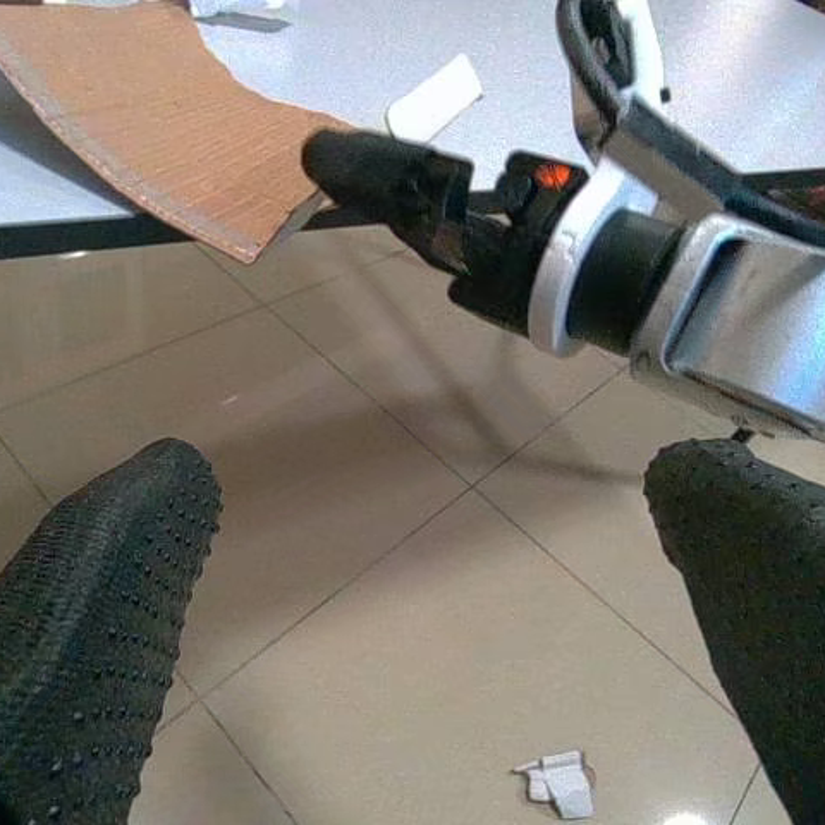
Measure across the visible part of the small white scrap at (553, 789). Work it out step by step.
Actual size ≈ 7.4 cm
Edge pixels: (527, 796), (589, 781)
Apparent size = √((589 − 527)² + (796 − 781)²) = 64 px
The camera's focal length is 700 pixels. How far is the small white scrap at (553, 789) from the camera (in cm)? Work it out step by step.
Distance = focal length × actual size / apparent size = 700 × 7.4 / 64 = 80.9 cm
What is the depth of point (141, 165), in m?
0.279
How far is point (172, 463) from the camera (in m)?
0.087
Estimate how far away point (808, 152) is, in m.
0.521
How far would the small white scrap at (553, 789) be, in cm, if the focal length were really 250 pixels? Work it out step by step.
Distance = focal length × actual size / apparent size = 250 × 7.4 / 64 = 28.9 cm
